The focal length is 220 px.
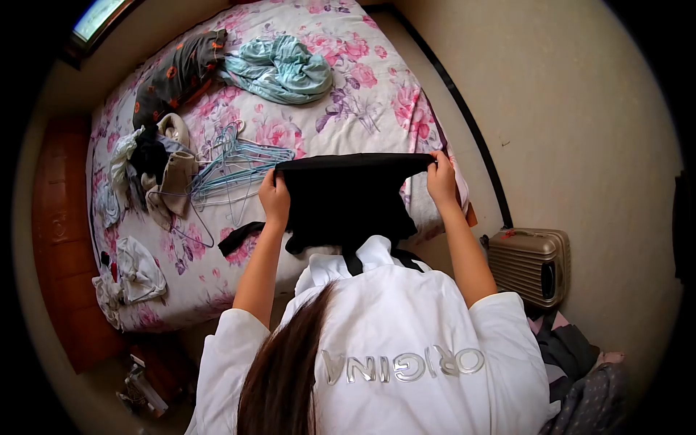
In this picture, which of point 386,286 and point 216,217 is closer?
point 386,286

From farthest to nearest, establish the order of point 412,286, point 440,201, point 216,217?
point 216,217 → point 440,201 → point 412,286

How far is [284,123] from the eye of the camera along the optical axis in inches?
29.87

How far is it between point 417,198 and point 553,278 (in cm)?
91.2

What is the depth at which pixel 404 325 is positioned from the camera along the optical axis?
21.7 centimetres

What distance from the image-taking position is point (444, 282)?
27.9cm

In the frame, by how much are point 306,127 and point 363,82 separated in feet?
1.032

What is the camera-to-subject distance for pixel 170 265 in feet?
2.457

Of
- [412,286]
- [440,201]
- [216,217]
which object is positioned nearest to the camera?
[412,286]

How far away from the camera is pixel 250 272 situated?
0.359 meters

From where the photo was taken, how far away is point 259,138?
76.0 centimetres

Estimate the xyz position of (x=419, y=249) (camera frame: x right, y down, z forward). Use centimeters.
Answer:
(33.6, 11.0, 104.2)

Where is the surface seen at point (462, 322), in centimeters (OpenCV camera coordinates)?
(13.0, 11.0, 21.6)

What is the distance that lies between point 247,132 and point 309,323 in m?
0.808

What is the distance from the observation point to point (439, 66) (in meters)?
1.395

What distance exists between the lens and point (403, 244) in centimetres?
102.1

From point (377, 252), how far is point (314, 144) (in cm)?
51.8

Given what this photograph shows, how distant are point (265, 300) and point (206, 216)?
609 mm

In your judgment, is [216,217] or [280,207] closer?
[280,207]

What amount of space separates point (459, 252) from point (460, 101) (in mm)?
1613

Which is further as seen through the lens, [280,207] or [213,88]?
[213,88]

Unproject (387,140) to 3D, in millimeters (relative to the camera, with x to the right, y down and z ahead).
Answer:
(142, -323, 783)

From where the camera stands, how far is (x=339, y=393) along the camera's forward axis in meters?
0.155
